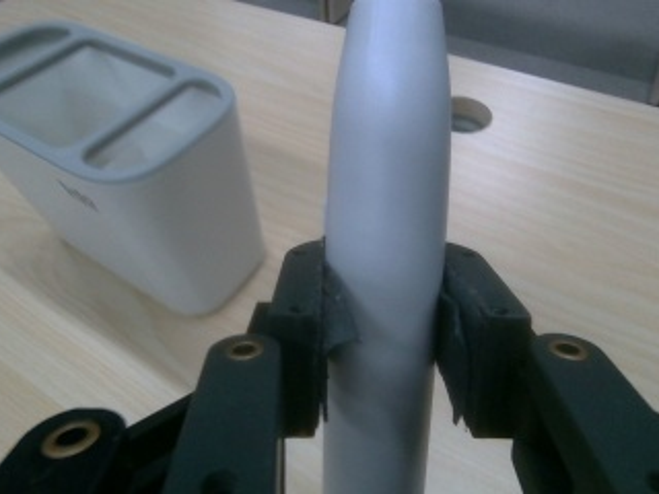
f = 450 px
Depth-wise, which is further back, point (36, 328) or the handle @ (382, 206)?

point (36, 328)

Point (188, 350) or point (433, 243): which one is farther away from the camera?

point (188, 350)

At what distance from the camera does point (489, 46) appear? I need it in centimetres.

163.0

